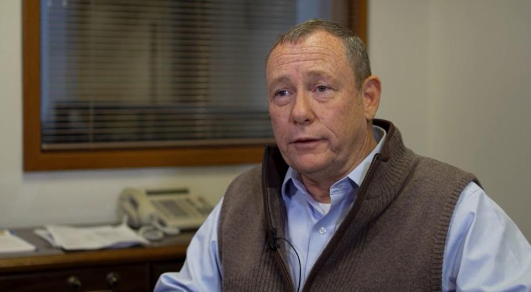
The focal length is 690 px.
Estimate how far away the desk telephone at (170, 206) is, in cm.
274.6
